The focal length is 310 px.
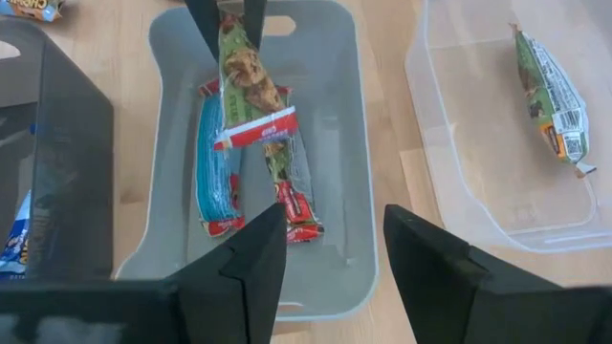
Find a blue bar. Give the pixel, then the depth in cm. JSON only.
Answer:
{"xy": [215, 166], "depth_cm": 22.9}

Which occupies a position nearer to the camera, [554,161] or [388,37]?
[554,161]

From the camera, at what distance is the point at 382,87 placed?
27.6 centimetres

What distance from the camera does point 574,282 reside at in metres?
0.224

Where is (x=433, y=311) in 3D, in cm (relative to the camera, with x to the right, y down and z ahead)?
(3.1, 3.3, 7.4)

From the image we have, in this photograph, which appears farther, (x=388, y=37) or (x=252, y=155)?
(x=388, y=37)

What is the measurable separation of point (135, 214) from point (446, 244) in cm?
24.3

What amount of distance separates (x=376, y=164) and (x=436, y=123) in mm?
57

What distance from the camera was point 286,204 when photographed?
215mm

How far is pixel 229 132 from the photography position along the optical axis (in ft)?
0.524

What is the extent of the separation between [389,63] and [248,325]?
26.9 centimetres

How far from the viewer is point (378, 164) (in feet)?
0.838

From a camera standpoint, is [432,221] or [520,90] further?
[520,90]

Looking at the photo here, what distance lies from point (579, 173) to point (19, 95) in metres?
0.456

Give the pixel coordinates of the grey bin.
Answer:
(341, 143)

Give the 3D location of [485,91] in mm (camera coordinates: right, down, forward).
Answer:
(159, -71, 271)

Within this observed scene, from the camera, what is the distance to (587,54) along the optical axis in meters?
0.280

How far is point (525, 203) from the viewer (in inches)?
9.54

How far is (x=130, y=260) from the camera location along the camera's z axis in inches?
6.72
